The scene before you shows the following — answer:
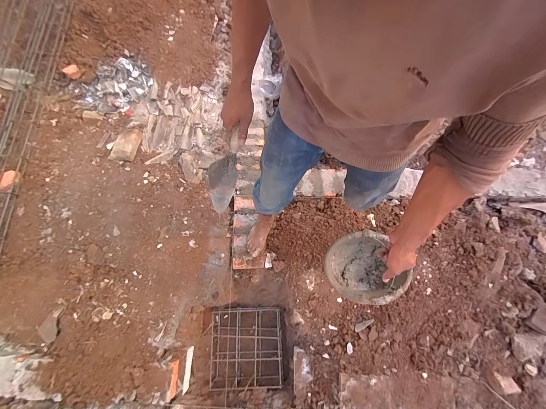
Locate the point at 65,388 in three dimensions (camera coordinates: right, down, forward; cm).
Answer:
(-89.7, 79.5, 105.2)

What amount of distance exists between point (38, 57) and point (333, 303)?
211.6cm

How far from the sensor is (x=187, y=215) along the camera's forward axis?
46.67 inches

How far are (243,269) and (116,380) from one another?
701mm

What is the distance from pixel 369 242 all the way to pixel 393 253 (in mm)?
299

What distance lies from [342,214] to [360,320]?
494 millimetres

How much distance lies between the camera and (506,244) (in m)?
1.08

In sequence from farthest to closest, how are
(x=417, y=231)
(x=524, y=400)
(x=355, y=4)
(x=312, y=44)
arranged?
(x=524, y=400) > (x=417, y=231) > (x=312, y=44) > (x=355, y=4)

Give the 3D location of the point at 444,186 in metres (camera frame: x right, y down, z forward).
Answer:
(0.298, -0.031, 0.423)

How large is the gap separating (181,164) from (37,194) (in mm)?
675

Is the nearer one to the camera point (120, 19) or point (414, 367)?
point (414, 367)

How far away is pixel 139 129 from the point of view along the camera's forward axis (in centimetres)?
135.0

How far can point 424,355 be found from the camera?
3.367 feet

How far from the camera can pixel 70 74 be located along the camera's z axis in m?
1.44

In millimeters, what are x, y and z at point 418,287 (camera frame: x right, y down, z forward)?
(649, 368, 1084)

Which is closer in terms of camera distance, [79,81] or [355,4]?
[355,4]

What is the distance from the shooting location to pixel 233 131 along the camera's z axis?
61.1cm

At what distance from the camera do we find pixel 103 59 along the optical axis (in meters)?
1.44

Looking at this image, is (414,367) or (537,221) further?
(537,221)

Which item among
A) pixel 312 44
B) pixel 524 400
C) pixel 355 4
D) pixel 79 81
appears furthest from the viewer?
pixel 79 81

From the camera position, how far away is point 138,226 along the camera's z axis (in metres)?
1.11

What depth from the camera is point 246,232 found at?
126.6 centimetres

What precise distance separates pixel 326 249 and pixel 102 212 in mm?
1063
